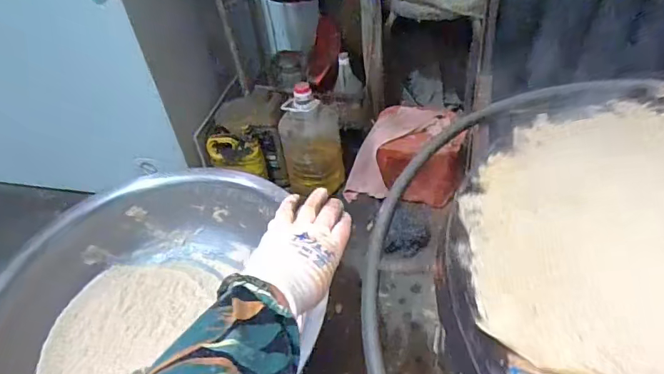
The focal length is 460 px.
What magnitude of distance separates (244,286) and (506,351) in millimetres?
244

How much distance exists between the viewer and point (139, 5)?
1.005 meters

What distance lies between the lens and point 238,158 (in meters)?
1.278

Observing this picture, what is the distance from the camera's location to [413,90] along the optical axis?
1.524 m

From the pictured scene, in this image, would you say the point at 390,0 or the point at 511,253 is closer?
the point at 511,253

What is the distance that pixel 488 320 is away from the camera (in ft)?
1.435

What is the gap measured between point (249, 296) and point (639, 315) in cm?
37.3

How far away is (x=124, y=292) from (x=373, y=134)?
77.6 centimetres

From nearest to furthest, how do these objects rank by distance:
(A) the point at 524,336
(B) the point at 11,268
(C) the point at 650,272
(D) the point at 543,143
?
(A) the point at 524,336 < (C) the point at 650,272 < (D) the point at 543,143 < (B) the point at 11,268

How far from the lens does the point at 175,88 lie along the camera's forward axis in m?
1.165

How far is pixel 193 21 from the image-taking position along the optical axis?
45.16 inches

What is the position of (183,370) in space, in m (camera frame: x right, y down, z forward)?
(-0.086, 0.107, 0.264)

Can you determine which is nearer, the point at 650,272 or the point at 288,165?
the point at 650,272

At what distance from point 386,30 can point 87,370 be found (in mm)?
1091

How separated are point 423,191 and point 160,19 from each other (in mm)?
828

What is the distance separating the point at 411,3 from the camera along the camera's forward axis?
1210 mm

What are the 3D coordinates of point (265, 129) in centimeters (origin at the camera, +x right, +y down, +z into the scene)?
(-18.6, -16.2, 128.5)

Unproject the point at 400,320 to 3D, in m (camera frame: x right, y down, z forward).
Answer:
(0.159, 0.310, 1.061)

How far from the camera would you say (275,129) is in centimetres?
130.0

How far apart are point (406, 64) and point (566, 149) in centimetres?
100.5

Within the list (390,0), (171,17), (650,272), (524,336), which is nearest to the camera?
(524,336)

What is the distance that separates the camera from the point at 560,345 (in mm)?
419

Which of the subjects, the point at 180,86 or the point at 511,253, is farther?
the point at 180,86
